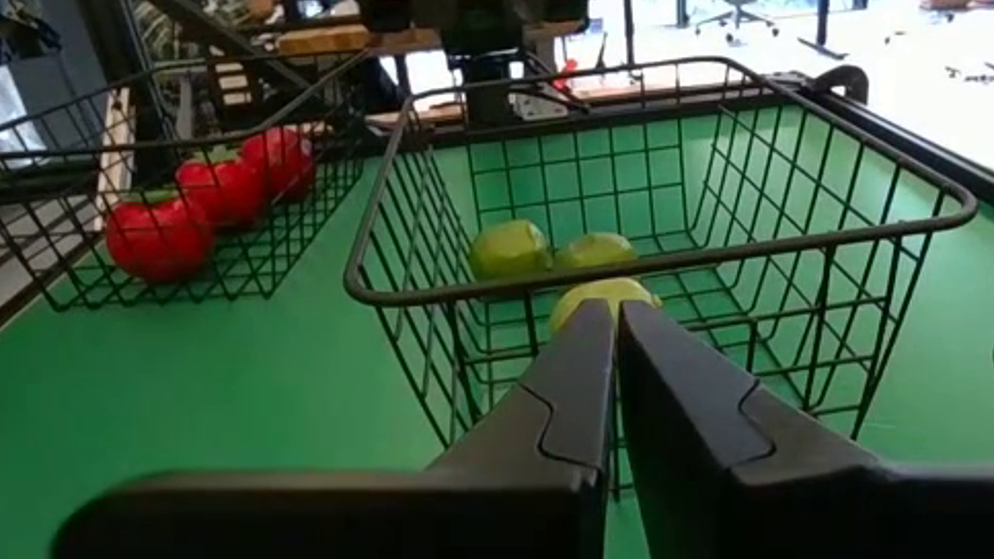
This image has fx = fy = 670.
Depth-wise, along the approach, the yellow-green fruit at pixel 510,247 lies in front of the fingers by 29.6 centimeters.
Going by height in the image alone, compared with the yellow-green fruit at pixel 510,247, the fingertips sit lower.
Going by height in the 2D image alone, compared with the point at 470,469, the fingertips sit higher.
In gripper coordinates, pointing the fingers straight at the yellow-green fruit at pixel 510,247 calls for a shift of 4.9 centimeters to the left and 10.4 centimeters down.
